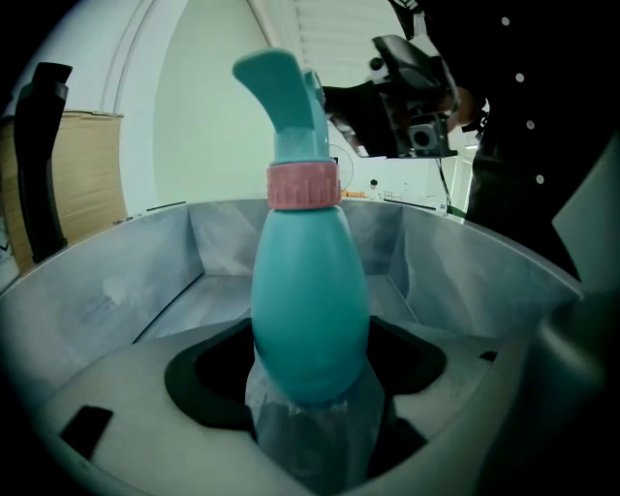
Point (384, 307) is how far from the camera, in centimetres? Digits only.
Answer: 18.7
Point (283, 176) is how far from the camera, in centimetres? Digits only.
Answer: 5.4
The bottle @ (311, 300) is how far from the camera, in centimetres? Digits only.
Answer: 5.6
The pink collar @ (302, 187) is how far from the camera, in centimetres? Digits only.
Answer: 5.3
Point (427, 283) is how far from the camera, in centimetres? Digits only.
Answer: 15.0
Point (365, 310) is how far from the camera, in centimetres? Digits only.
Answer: 6.7
